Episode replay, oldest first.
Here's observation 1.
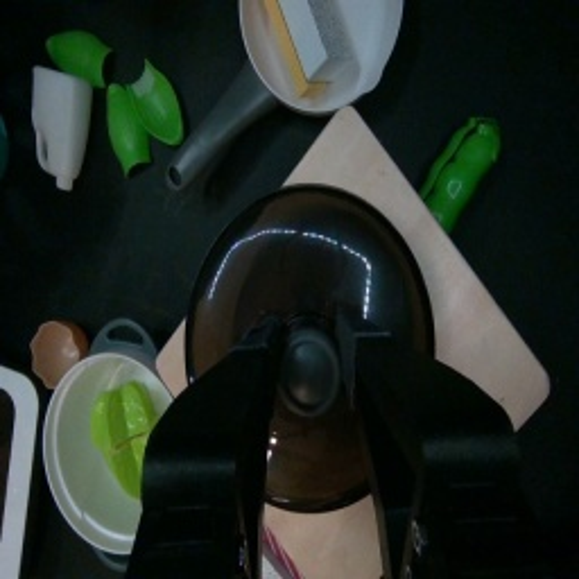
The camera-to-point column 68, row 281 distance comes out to 315 mm.
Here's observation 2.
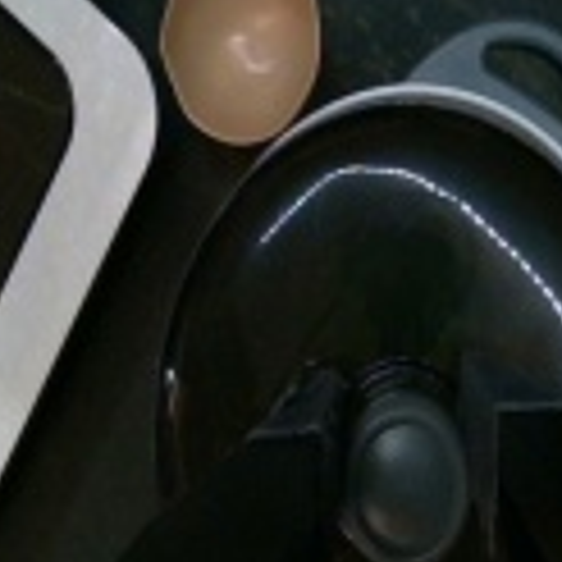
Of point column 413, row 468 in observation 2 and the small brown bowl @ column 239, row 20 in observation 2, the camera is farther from the small brown bowl @ column 239, row 20 in observation 2.
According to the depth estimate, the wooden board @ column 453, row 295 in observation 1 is 170 mm from the camera.
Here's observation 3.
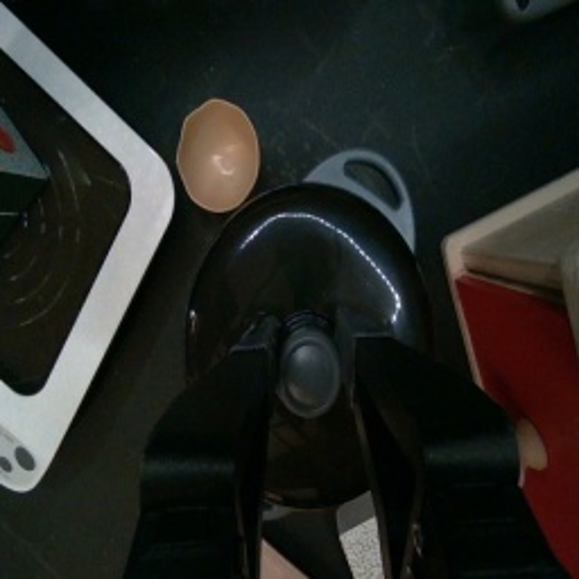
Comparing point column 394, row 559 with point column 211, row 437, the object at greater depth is point column 394, row 559.
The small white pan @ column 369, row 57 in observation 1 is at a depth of 253 mm.
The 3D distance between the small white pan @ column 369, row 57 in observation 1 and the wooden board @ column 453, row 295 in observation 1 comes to 153 mm.
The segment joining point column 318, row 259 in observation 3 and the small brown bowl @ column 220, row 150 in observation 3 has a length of 87 mm.
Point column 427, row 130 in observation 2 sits 145 mm from the camera.
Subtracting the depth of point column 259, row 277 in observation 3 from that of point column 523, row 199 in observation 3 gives 63 mm.
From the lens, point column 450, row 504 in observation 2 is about 122 mm away.
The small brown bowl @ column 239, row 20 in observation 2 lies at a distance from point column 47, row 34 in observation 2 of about 52 mm.
